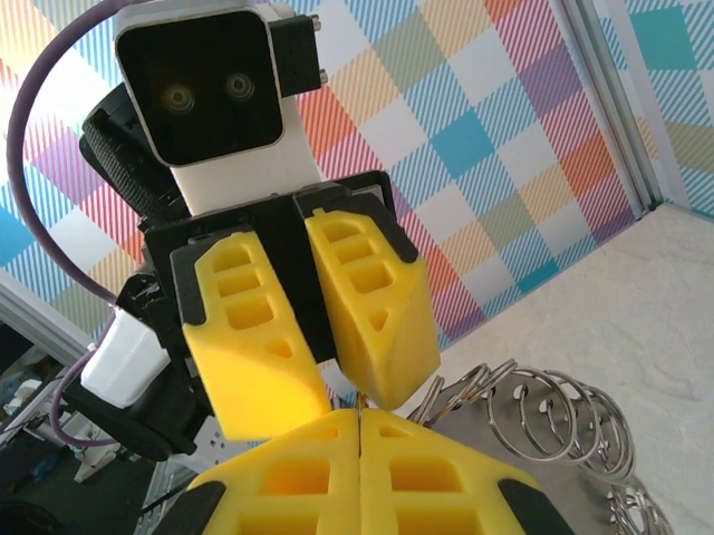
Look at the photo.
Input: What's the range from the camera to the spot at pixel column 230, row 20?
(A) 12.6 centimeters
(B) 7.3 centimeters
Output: (A)
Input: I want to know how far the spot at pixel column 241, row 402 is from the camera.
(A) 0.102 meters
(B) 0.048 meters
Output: (A)
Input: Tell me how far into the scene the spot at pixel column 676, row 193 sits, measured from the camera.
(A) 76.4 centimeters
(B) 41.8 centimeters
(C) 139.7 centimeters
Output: (A)
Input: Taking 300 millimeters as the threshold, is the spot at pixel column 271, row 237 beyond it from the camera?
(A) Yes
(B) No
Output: (B)
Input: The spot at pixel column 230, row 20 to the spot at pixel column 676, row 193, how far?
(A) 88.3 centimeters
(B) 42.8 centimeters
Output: (A)
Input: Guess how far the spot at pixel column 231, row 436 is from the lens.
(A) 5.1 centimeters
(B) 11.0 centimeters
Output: (B)
